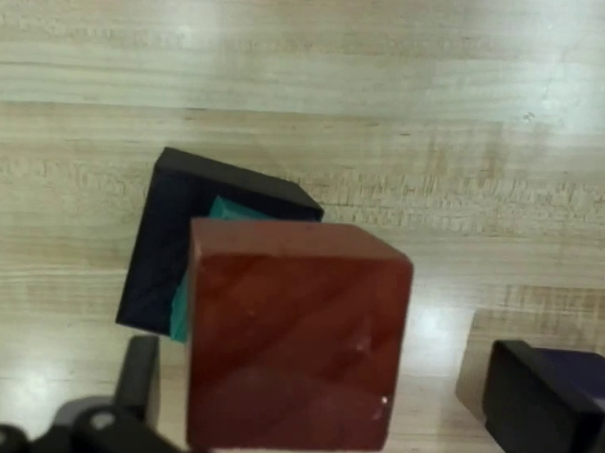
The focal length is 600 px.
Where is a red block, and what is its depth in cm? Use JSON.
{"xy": [299, 284], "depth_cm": 13.5}
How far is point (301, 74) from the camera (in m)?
0.273
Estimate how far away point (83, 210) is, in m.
0.295
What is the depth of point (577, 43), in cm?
26.8
